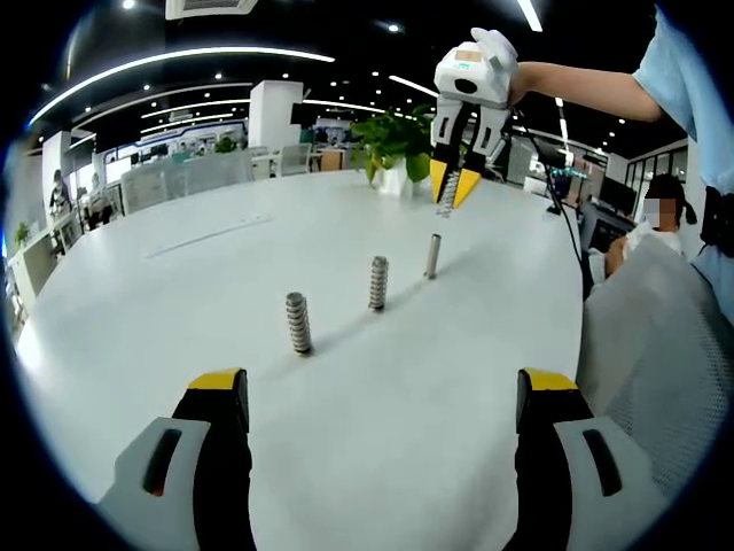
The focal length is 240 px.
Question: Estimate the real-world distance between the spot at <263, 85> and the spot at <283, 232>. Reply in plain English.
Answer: Measured in 3D, the distance from the spot at <263, 85> to the spot at <283, 232> is 5350 millimeters.

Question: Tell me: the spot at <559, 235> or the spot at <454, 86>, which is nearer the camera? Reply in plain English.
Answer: Between the spot at <559, 235> and the spot at <454, 86>, the one more in the foreground is the spot at <454, 86>.

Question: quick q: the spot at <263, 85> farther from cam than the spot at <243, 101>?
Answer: no

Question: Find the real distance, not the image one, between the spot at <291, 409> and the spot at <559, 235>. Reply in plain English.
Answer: In the real scene, the spot at <291, 409> and the spot at <559, 235> are separated by 765 millimeters, point to point.

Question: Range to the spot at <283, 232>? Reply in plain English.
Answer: The camera is separated from the spot at <283, 232> by 418 millimeters.

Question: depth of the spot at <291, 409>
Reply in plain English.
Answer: The camera's distance to the spot at <291, 409> comes out to 140 millimeters.

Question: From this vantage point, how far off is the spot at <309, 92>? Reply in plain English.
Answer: From the look of it, the spot at <309, 92> is 4673 millimeters from the camera.

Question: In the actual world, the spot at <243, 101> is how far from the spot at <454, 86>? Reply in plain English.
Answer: The Euclidean distance from the spot at <243, 101> to the spot at <454, 86> measures 6689 millimeters.

